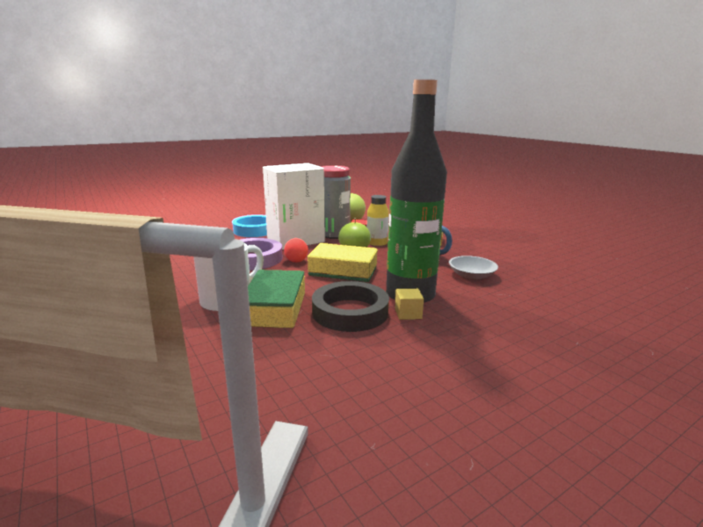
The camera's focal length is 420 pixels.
### Distance of the jar at 337,199 from the lens?
approximately 85.8 cm

### what is distance of the bottle at 378,220 to the camera
approximately 83.8 cm

### I want to know how far pixel 192,364 is from the camera.
approximately 46.9 cm

### Give me the range from the camera to pixel 169,491.
approximately 31.9 cm

### Of pixel 337,216 and pixel 622,326, is the latter farther from the camera? Answer yes or no.
no

### At what distance from the camera does pixel 481,468 appear?
approximately 34.3 cm

### Pixel 169,491 to the jar at 337,199, how far?
approximately 62.7 cm

